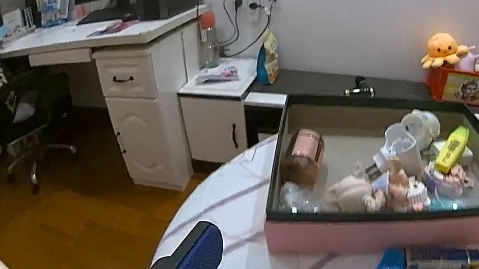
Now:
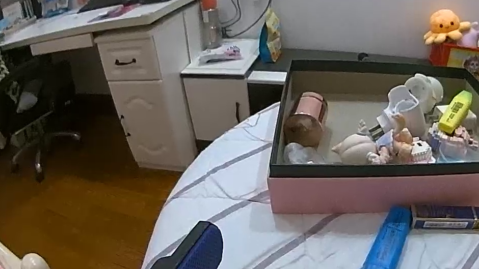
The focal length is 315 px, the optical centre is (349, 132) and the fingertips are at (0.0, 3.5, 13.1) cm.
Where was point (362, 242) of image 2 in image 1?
out of view
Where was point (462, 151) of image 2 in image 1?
[457, 191]
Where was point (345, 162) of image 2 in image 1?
[341, 206]
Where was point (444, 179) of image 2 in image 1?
[438, 224]
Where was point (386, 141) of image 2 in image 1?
[381, 184]
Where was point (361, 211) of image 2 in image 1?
[356, 253]
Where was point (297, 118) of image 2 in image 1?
[293, 157]
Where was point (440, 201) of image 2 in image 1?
[434, 243]
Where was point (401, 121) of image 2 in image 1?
[397, 163]
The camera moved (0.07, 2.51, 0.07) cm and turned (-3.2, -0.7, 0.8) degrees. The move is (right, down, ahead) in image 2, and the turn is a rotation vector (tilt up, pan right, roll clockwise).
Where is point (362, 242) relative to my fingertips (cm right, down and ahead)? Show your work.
Same point in image 1: out of view, so can't triangulate
Depth by eye ~ 26.3 cm
Right of the camera ~ 1.2 cm
Down from the camera ~ 9.5 cm
Offset = (right, down, depth) - fingertips = (1.2, 9.5, 26.3) - (0.0, 3.5, 13.1) = (1.2, 6.0, 13.2) cm
Between the fingers? no
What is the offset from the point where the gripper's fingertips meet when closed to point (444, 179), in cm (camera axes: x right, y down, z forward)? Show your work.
Same point in image 1: (438, 224)
Lens distortion: too large to triangulate
Depth by eye ~ 27.9 cm
Right of the camera ~ 8.8 cm
Down from the camera ~ 4.3 cm
Offset = (right, down, depth) - fingertips = (8.8, 4.3, 27.9) - (0.0, 3.5, 13.1) = (8.8, 0.8, 14.8) cm
Between the fingers? no
